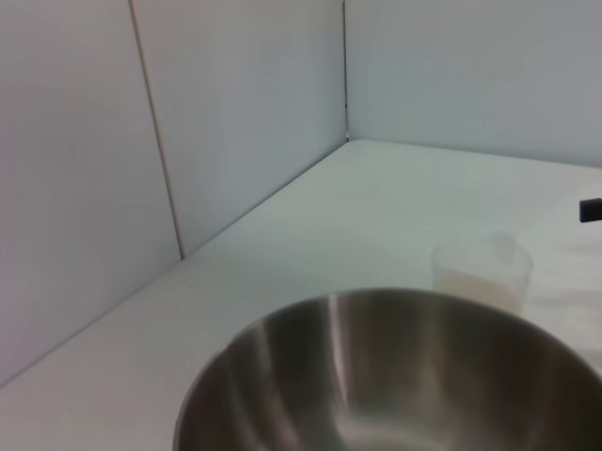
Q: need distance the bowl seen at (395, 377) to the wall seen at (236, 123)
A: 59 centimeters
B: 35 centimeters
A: B
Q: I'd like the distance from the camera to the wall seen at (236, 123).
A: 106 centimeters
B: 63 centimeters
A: B
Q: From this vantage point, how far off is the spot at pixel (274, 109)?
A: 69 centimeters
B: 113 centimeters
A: A
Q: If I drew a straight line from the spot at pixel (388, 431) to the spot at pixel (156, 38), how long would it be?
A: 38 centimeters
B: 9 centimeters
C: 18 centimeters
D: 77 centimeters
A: A
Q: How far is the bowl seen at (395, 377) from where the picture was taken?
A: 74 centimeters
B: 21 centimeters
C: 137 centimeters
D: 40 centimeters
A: D
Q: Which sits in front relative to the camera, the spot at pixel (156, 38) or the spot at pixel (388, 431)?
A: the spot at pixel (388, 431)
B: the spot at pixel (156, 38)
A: A
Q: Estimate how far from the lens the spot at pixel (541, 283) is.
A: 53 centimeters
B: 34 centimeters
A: A
